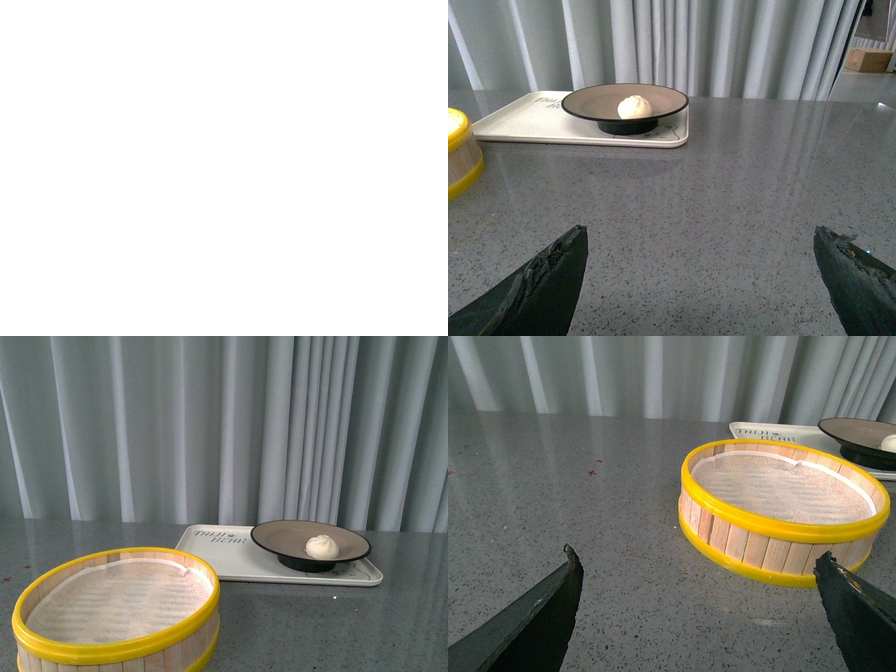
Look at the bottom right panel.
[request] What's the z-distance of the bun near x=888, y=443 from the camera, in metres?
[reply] About 0.483 m.
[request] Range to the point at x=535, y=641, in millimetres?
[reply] About 71 mm.
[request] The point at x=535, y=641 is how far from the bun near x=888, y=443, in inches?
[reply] About 23.7 in.
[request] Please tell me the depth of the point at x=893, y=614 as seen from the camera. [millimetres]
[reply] About 70 mm.
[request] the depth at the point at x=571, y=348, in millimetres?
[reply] About 660 mm.
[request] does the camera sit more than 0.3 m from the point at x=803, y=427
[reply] Yes.
